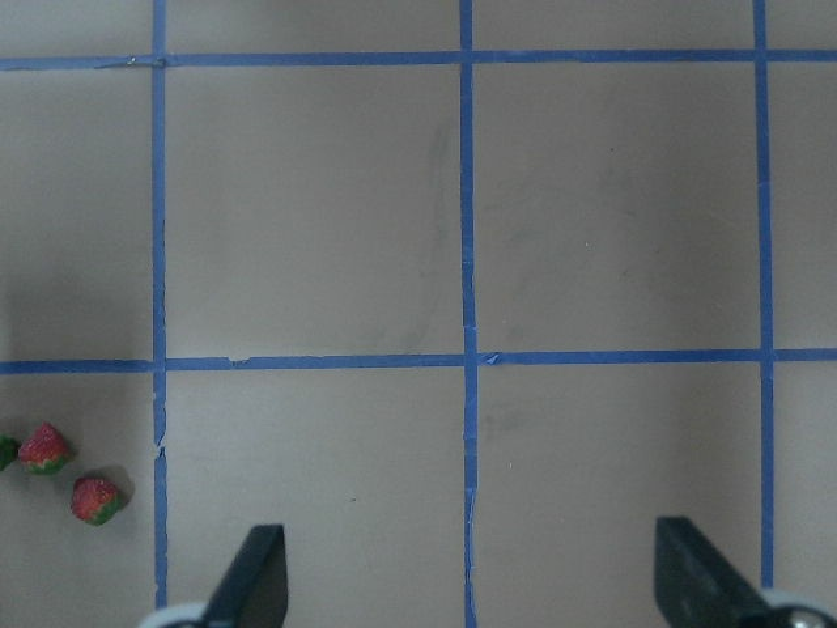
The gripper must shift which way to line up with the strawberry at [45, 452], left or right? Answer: left
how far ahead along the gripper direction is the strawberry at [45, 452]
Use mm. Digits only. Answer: 277
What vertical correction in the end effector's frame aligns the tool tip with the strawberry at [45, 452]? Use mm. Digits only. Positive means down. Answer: 72
